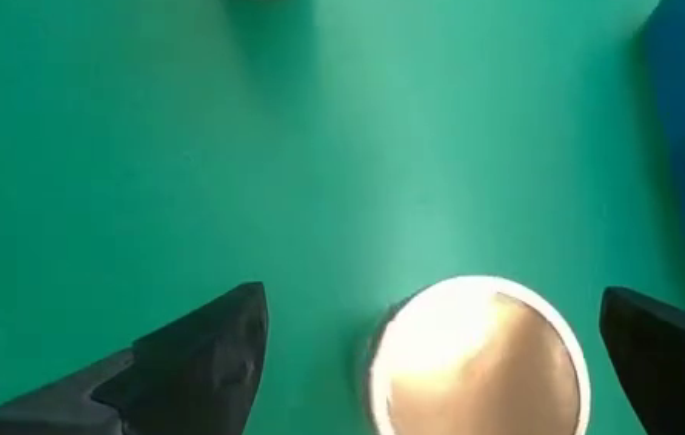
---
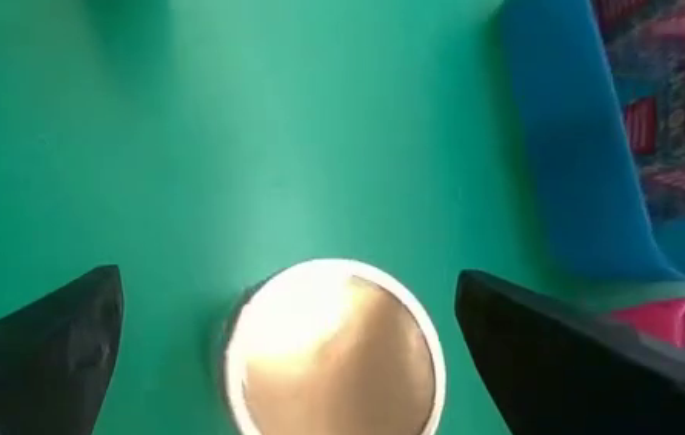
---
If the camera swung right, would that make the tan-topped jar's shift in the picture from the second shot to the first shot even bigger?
No.

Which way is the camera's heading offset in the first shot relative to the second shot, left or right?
Left.

